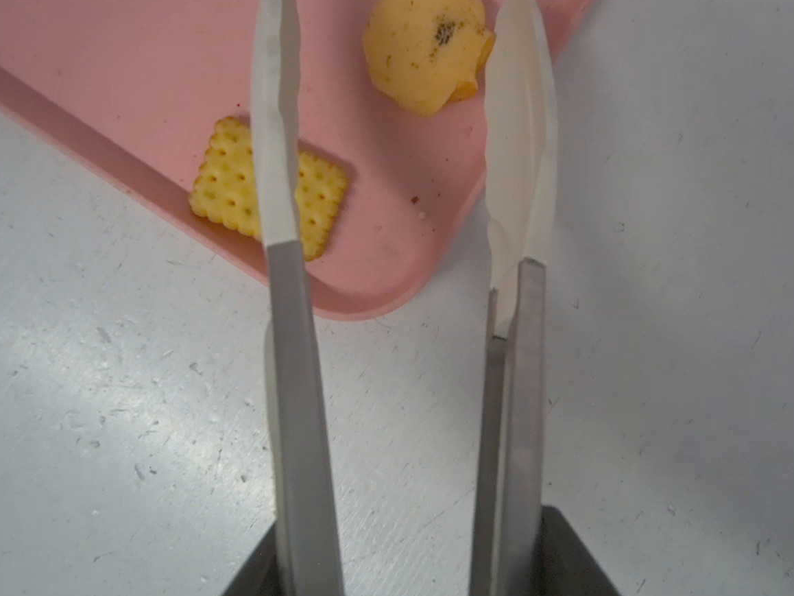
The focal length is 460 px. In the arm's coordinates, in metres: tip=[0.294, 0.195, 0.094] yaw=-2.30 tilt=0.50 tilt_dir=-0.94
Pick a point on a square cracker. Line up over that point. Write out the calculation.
Square cracker: at (231, 176)
Where the gripper would land: (368, 425)
Gap right in the picture ~ -0.048 m
Gap up in the picture ~ 0.082 m
Picture right, in the arm's axes = (cos(yaw), sin(yaw)) = (cos(-2.30), sin(-2.30)) = (-0.666, -0.746)
Picture up, in the arm's axes = (-sin(yaw), cos(yaw)) = (0.746, -0.666)
Move = gap right * picture right + gap up * picture up = -0.048 * (-0.666, -0.746) + 0.082 * (0.746, -0.666) = (0.093, -0.019) m
New position = tip + move = (0.294, 0.195) + (0.093, -0.019) = (0.387, 0.176) m
Length of the move = sqrt(0.093**2 + (-0.019)**2) = 0.095 m
Lined up before moving (within 0.02 m)? 0.095 >= 0.02, so no
